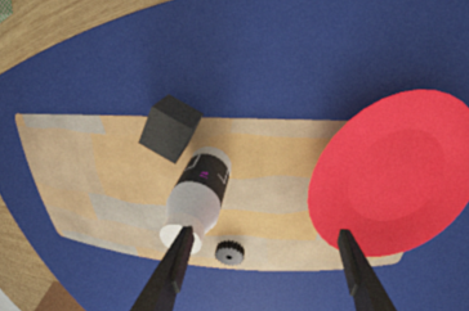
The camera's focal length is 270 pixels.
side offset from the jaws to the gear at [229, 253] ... 4.6 centimetres left
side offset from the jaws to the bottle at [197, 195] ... 5.1 centimetres left
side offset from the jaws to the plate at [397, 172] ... 13.7 centimetres right
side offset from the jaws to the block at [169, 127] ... 8.0 centimetres left
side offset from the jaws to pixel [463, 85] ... 20.3 centimetres right
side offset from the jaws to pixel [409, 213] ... 16.9 centimetres right
